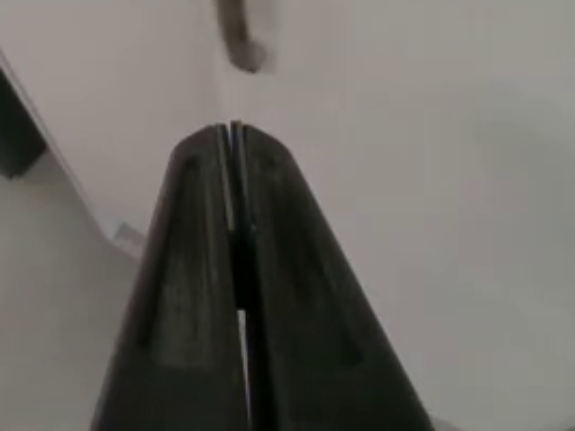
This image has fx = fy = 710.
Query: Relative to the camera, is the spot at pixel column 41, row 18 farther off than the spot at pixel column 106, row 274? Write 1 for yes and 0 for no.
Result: 0
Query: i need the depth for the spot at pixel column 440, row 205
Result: around 46.7cm
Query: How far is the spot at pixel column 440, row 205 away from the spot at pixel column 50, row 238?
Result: around 72.0cm
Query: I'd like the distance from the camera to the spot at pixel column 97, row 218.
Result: around 95.7cm
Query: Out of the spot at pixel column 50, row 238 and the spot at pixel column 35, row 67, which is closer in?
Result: the spot at pixel column 35, row 67
